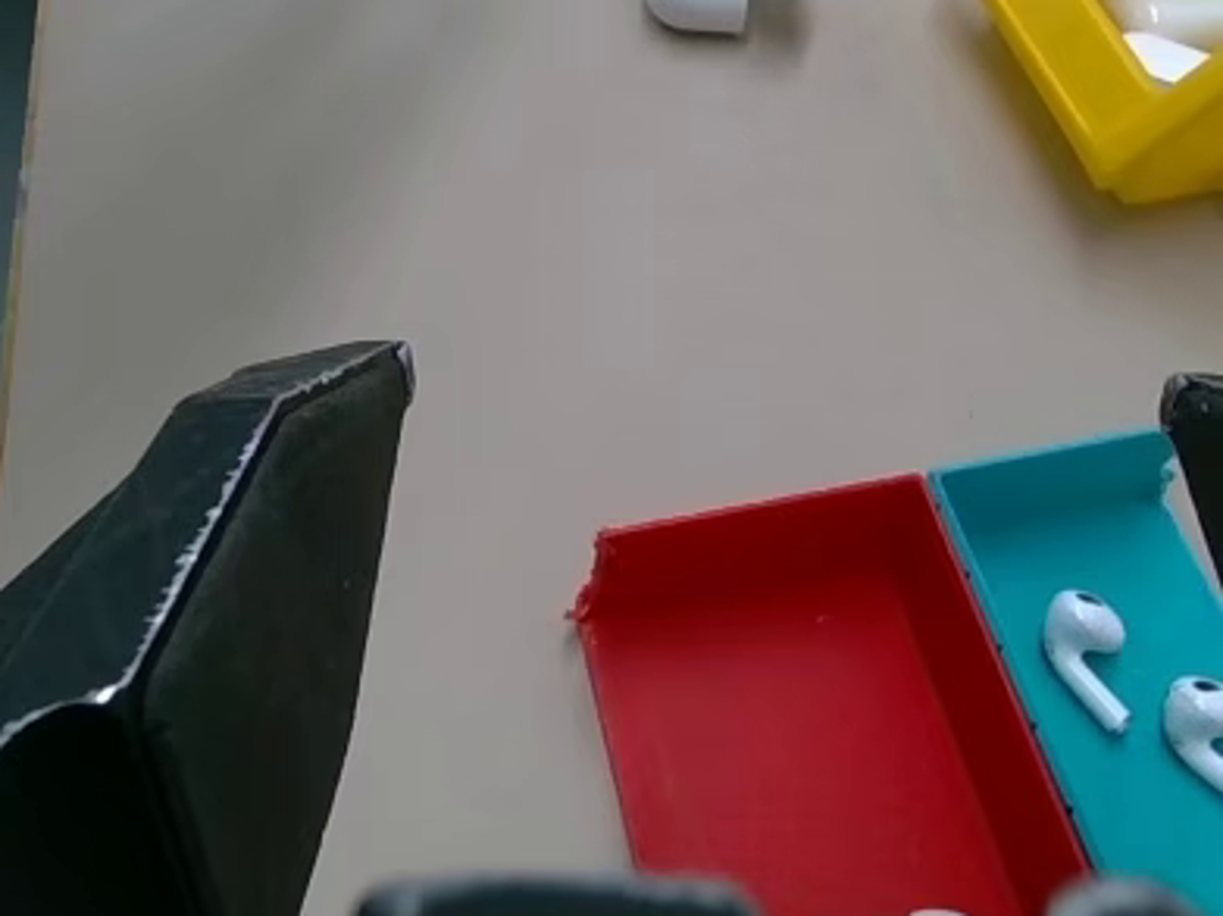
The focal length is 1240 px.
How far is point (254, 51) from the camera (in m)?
0.34
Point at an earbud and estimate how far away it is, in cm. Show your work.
Position in the image: (1080, 623)
Edges: (1082, 591), (1086, 710)
Size in pixels = sqrt((1086 - 1082)^2 + (710 - 591)^2) = 119 px
True size ≈ 2.3 cm
Distance from the camera = focal length * true size / size in pixels = 1240 * 2.3 / 119 = 24.0 cm
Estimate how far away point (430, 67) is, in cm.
34.6
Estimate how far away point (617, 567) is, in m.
0.23
